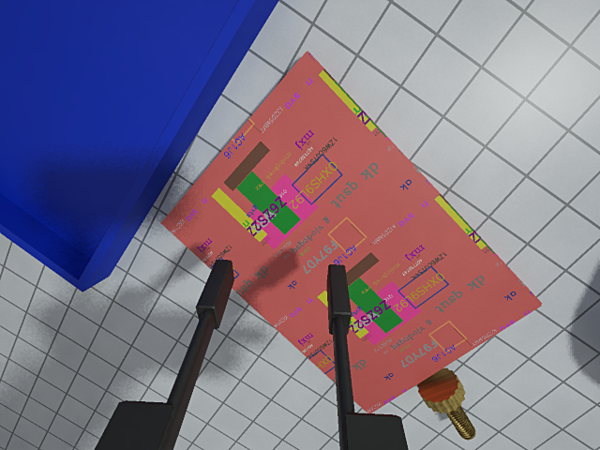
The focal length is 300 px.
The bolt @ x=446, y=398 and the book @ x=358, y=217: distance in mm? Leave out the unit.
110

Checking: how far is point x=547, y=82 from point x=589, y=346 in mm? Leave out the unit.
146

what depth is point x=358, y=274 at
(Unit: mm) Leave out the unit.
162

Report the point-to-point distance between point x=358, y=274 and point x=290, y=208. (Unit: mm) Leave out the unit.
52

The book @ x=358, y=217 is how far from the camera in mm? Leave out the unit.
154

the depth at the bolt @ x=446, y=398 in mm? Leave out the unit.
161

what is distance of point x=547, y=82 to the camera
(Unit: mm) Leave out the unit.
135

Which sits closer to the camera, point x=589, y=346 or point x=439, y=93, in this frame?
point x=439, y=93

